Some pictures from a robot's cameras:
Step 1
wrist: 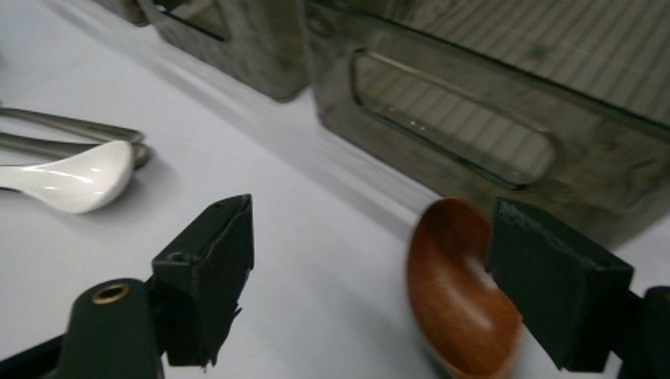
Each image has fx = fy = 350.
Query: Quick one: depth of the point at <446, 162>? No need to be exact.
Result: Roughly 14 centimetres.
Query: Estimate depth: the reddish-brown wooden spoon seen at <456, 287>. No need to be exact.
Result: Roughly 13 centimetres.
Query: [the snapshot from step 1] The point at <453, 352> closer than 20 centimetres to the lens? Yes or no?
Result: Yes.
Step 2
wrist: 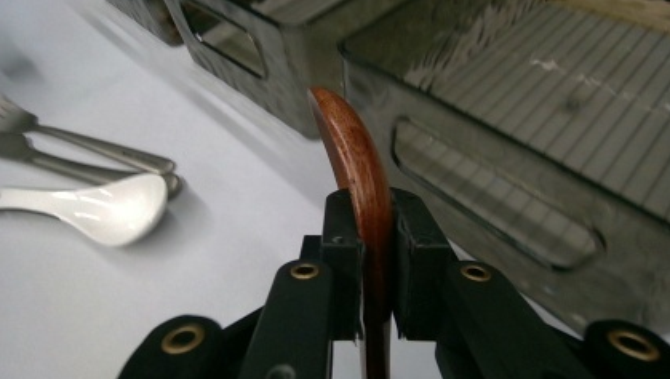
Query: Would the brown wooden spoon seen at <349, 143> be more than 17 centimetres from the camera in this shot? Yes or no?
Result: No.
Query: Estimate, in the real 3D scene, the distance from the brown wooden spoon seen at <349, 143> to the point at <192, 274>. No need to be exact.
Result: Roughly 13 centimetres.
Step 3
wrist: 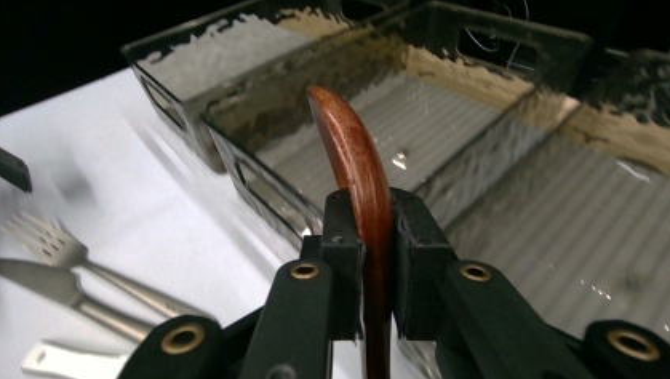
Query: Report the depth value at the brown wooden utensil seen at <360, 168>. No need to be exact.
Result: Roughly 9 centimetres.
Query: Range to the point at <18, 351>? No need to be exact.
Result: Roughly 22 centimetres.
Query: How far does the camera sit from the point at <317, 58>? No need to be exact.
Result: Roughly 29 centimetres.
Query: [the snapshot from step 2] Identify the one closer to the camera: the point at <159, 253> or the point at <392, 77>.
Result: The point at <392, 77>.
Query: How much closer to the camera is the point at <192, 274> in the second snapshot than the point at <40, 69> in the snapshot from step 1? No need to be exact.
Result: 10 centimetres.
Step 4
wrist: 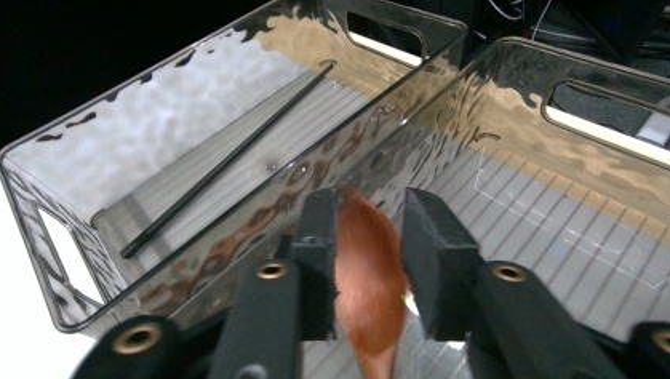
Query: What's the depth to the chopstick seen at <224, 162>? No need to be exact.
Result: Roughly 28 centimetres.
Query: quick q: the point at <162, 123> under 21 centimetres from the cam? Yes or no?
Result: No.
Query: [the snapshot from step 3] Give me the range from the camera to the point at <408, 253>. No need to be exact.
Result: Roughly 7 centimetres.
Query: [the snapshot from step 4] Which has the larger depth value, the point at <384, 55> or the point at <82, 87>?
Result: The point at <82, 87>.
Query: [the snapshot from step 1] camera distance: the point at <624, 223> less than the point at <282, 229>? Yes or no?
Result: Yes.
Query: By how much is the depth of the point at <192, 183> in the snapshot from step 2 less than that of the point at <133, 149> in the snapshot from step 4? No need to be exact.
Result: 5 centimetres.
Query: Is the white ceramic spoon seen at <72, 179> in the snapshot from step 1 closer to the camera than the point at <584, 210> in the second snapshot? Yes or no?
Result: No.
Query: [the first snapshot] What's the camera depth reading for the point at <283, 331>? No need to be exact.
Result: Roughly 14 centimetres.
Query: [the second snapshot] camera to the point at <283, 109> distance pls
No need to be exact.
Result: Roughly 22 centimetres.
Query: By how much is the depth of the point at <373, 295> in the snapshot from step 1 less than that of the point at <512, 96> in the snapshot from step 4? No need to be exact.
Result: 8 centimetres.
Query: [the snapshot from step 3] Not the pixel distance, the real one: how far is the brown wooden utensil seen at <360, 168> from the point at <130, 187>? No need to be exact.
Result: Roughly 30 centimetres.
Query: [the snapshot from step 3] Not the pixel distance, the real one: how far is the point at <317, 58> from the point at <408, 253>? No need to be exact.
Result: Roughly 25 centimetres.
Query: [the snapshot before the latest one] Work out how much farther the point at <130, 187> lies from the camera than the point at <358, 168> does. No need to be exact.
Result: Roughly 23 centimetres.
